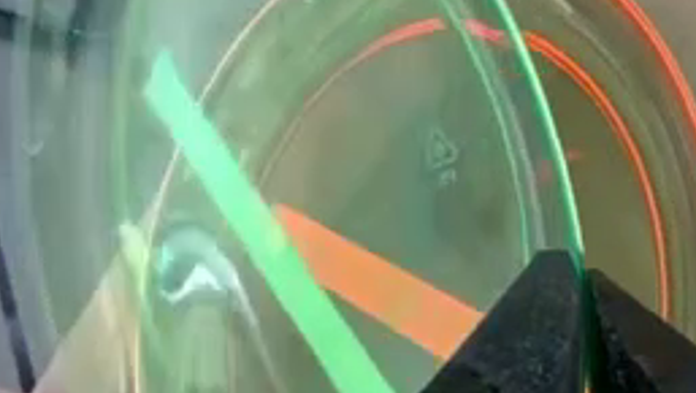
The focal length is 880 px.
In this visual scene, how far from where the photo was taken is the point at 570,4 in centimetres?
16.0

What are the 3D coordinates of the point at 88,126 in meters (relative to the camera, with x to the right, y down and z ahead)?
(-0.055, -0.016, 0.199)

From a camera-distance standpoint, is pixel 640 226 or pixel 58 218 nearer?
pixel 640 226

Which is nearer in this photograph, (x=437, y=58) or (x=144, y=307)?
(x=437, y=58)

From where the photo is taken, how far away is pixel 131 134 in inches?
7.59

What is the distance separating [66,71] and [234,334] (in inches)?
2.66

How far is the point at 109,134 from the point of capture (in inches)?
7.73

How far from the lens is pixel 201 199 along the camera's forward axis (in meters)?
0.183

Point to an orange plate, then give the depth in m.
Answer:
(654,182), 0.144 m

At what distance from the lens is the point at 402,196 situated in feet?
0.467

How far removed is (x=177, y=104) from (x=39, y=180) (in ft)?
0.138

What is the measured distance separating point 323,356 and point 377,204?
0.110ft

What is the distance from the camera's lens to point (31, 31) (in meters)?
0.194

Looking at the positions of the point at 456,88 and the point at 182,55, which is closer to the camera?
the point at 456,88

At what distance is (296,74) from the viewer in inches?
6.19

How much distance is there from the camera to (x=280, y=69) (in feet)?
0.525

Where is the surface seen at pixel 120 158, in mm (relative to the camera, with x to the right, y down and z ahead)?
(-47, -9, 196)

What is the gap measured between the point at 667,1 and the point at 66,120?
0.129 meters
